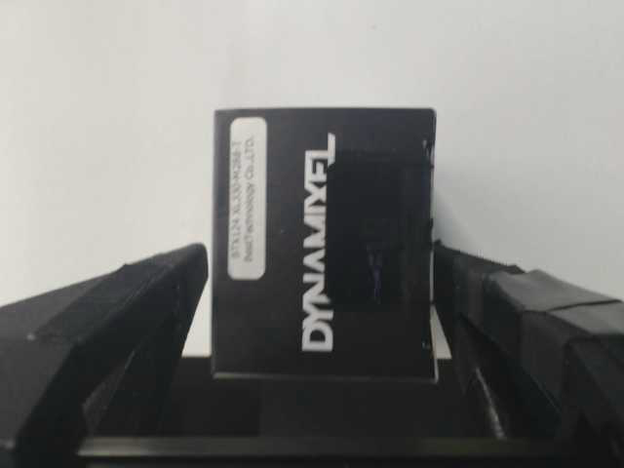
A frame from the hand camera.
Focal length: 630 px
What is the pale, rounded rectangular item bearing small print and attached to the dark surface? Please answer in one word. Label
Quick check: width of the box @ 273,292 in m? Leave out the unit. 0.048
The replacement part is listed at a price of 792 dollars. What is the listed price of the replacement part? 792 dollars
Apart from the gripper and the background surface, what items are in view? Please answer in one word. Box
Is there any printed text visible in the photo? Yes, there is.
